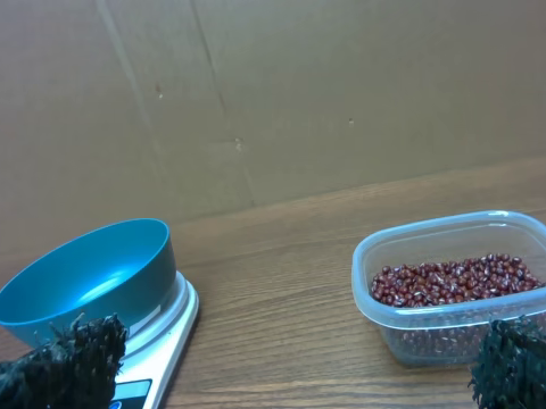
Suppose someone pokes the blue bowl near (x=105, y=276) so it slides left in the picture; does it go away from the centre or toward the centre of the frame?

away from the centre

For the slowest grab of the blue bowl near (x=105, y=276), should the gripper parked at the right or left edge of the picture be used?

right

